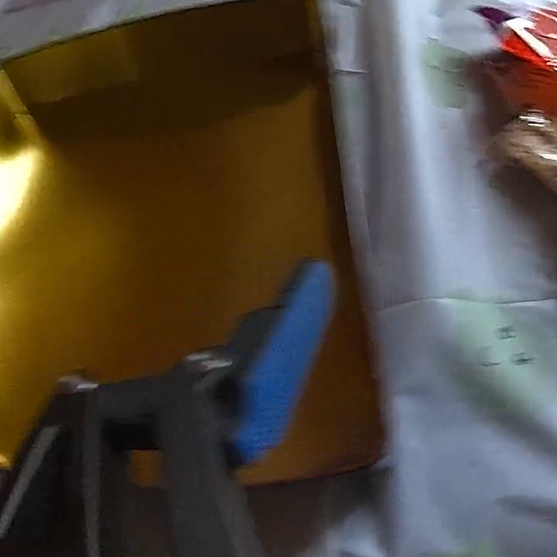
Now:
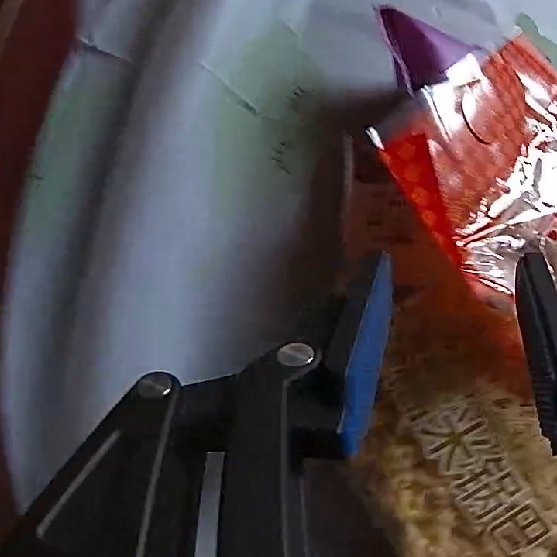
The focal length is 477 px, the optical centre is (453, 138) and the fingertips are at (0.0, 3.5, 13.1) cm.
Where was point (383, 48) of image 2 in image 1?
[484, 34]
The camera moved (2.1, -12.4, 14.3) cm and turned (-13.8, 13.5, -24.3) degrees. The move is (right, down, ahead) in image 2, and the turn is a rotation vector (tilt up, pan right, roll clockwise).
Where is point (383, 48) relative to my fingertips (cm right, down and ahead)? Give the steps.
Same point in image 1: (484, 34)
Lens distortion: small
With the camera's turn undone = (484, 34) rotated by (13.8, -13.5, 24.3) degrees = (441, -93)
Disparity in y = -93 - 48 = -141 px
Pixels from centre = -93 - 138 = -231 px
Depth = (focal length * move down - pixels from centre * move ahead) / disparity = (477 * (-12.4) - (-231) * 14.3) / (-141) = (-5914.8 - (-3303.3)) / (-141) = -2611.5 / (-141) = 18.5 cm
Right of the camera = (x - centre x) * depth / focal length = (383 - 453) * 18.5 / 477 = -2.7 cm
Down from the camera = (y - centre y) * depth / focal length = (48 - 138) * 18.5 / 477 = -3.5 cm
From the fingertips = (right, down, depth) - fingertips = (-2.7, -3.5, 18.5) - (0.0, 3.5, 13.1) = (-2.7, -7.0, 5.4) cm
Between the fingers? no
